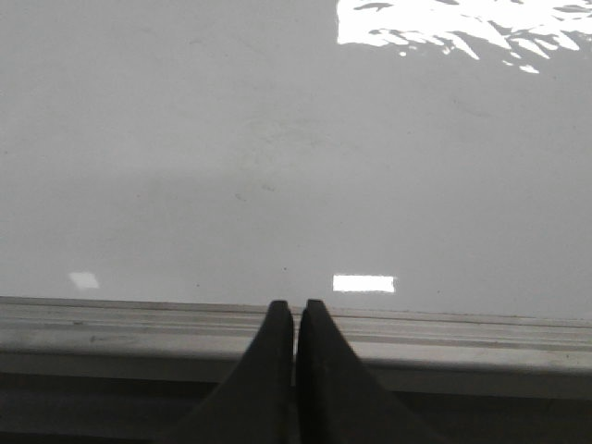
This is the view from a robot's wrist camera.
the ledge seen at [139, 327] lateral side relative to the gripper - left
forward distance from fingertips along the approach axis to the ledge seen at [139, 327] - 0.04 metres
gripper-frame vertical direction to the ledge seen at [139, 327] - down
